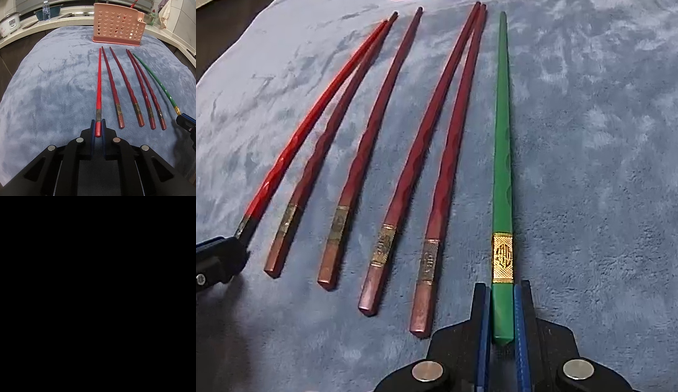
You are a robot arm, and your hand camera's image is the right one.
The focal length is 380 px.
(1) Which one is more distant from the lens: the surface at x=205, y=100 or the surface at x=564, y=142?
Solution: As for the surface at x=205, y=100 and the surface at x=564, y=142, the farther away is the surface at x=205, y=100.
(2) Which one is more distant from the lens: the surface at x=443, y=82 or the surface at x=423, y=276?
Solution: As for the surface at x=443, y=82 and the surface at x=423, y=276, the farther away is the surface at x=443, y=82.
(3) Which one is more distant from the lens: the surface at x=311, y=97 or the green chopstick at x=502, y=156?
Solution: As for the surface at x=311, y=97 and the green chopstick at x=502, y=156, the farther away is the surface at x=311, y=97.
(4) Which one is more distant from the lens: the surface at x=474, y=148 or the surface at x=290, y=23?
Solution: As for the surface at x=474, y=148 and the surface at x=290, y=23, the farther away is the surface at x=290, y=23.
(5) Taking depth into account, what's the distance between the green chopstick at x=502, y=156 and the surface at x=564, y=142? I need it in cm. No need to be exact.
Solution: In the real scene, the green chopstick at x=502, y=156 and the surface at x=564, y=142 are separated by 3 cm, point to point.
